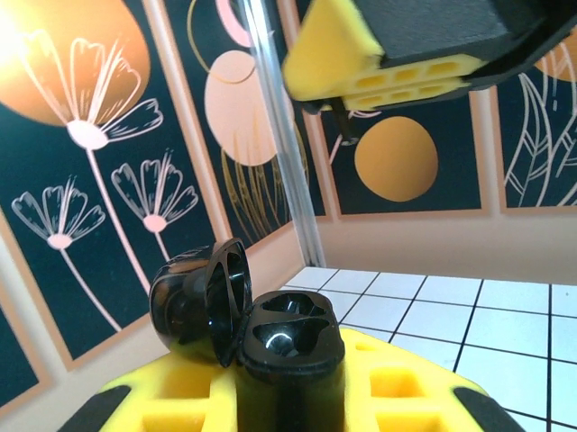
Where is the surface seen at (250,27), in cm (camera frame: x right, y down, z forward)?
(-8.2, -43.0, 79.7)

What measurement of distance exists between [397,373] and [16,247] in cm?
53.1

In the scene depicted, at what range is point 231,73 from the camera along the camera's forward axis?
75.9 cm

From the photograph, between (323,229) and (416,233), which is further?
(323,229)

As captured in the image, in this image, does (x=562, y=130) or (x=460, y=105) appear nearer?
(x=562, y=130)

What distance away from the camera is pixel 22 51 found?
463mm

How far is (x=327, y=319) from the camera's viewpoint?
79 mm

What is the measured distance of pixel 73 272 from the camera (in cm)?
50.4

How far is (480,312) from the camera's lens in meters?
0.562

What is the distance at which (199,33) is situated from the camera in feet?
2.283

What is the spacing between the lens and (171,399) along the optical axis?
6.5 centimetres

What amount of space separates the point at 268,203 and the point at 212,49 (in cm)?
34.9

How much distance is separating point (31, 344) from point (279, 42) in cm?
72.7

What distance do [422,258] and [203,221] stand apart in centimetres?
47.7

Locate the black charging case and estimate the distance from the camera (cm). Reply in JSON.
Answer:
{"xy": [288, 337], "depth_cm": 7.6}

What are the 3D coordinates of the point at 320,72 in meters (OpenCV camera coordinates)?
(0.012, -0.051, 0.124)

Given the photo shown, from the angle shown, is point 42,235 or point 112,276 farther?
point 112,276

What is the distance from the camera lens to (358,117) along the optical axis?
0.762 metres
